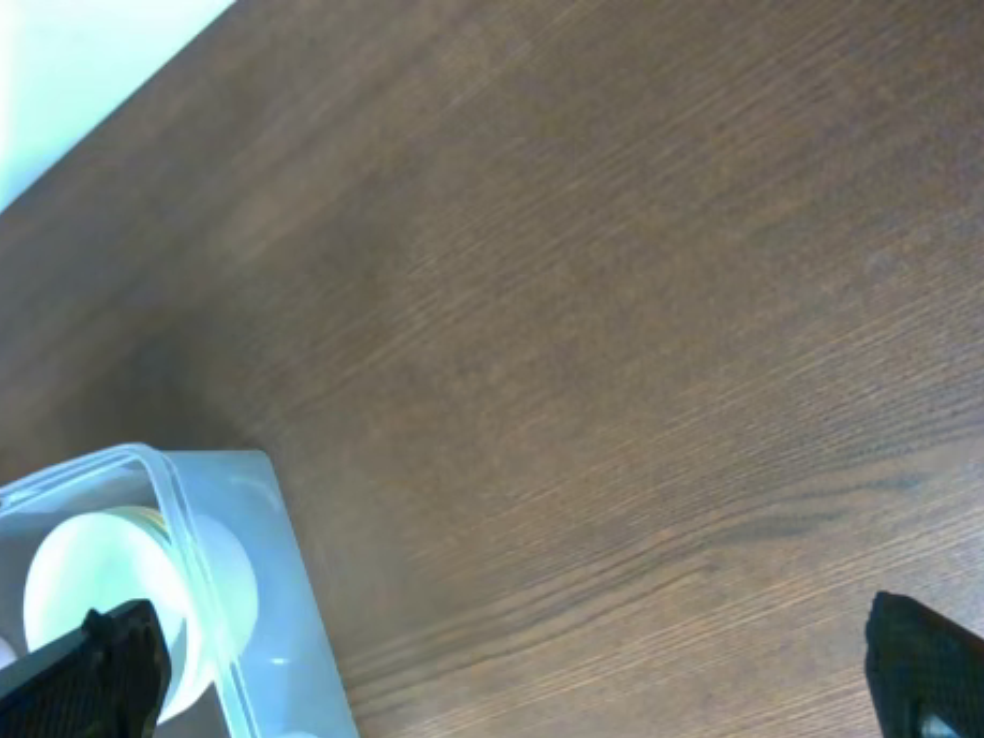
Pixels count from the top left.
[INFO] range to the container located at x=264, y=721 from gripper tips: 28 centimeters
